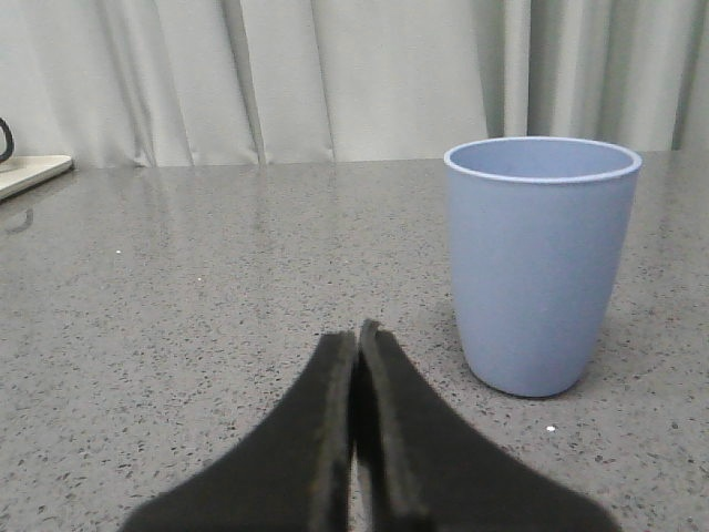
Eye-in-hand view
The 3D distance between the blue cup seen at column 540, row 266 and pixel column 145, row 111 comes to sixty-one centimetres.
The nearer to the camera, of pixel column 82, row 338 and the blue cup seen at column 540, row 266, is the blue cup seen at column 540, row 266.
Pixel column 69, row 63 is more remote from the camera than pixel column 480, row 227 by forty-five centimetres.
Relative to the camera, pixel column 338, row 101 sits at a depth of sixty-eight centimetres.
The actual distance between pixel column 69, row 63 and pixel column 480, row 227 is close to sixty-three centimetres.
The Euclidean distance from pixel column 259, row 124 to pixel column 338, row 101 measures ten centimetres.
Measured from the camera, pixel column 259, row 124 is sixty-eight centimetres away.
